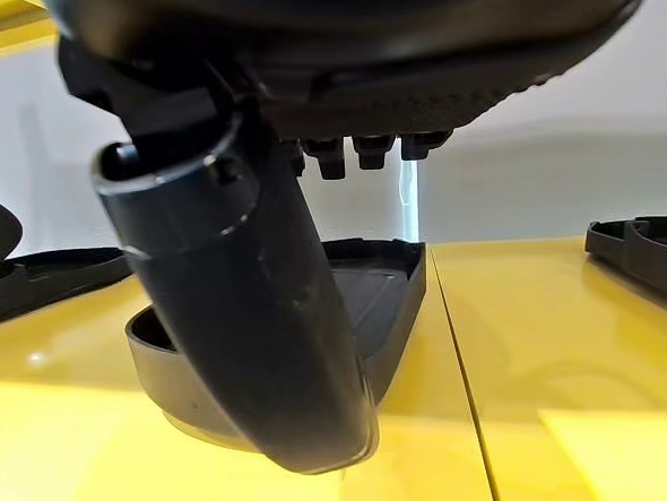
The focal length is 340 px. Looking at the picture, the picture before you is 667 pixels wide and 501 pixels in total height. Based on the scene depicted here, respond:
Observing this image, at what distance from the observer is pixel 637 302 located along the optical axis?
234 mm

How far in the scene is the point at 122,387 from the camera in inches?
7.87

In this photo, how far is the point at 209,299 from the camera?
6.2 centimetres

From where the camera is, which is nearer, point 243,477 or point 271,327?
point 271,327

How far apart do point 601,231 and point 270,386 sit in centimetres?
42.9

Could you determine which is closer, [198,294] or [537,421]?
[198,294]

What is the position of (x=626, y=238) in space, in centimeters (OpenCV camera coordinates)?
(24.0, -1.0, 27.6)

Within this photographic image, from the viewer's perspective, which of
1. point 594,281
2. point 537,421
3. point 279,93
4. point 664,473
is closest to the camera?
point 279,93

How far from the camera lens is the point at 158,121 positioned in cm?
5.7

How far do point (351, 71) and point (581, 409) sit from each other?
0.165m

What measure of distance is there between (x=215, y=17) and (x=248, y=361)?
58mm

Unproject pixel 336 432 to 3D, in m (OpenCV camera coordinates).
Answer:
(0.001, 0.043, 0.079)

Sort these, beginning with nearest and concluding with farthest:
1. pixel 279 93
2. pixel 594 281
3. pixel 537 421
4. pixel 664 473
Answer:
pixel 279 93
pixel 664 473
pixel 537 421
pixel 594 281

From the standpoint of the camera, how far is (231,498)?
12.0 centimetres

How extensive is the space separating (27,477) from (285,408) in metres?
0.150

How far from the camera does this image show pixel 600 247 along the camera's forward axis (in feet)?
1.029

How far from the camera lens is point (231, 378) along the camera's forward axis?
6.9 cm

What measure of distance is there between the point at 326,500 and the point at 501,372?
0.355 feet

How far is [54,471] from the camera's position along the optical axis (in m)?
0.142

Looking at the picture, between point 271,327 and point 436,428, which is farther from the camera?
point 436,428

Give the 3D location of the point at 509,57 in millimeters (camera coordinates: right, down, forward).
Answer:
(27, -30, 53)

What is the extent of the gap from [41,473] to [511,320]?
0.263 metres

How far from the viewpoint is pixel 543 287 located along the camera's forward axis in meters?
0.278
